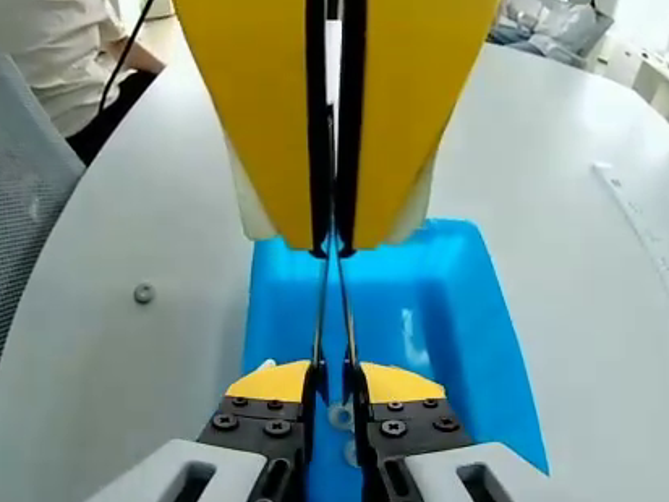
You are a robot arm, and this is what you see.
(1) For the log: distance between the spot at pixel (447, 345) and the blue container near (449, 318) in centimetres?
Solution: around 1.7 centimetres
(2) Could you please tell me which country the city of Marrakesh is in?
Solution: Marrakesh is in Morocco.
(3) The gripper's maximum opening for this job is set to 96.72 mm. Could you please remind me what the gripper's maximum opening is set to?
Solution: It's 96.72 mm.
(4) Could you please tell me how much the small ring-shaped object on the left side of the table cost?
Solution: I'm sorry, but the photo can't show what that object cost.
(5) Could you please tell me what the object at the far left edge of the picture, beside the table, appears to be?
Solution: It appears to be the grey mesh back of a chair.
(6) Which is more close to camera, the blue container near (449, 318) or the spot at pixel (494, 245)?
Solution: the blue container near (449, 318)
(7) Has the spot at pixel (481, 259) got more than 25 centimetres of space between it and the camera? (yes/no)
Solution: no
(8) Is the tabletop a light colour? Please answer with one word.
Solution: Yes
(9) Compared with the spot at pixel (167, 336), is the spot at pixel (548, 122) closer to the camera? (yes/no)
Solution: no
